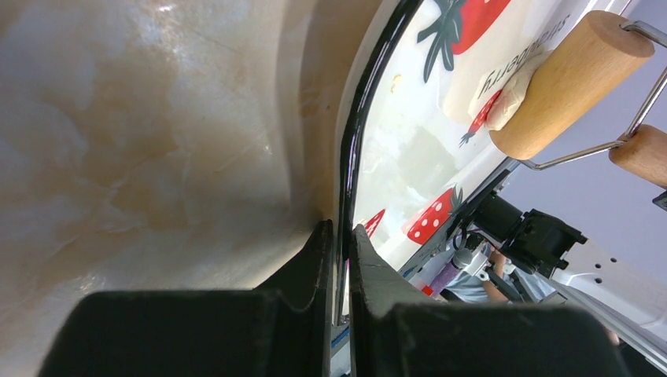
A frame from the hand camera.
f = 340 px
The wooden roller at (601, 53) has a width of 39mm.
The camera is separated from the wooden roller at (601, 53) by 181mm.
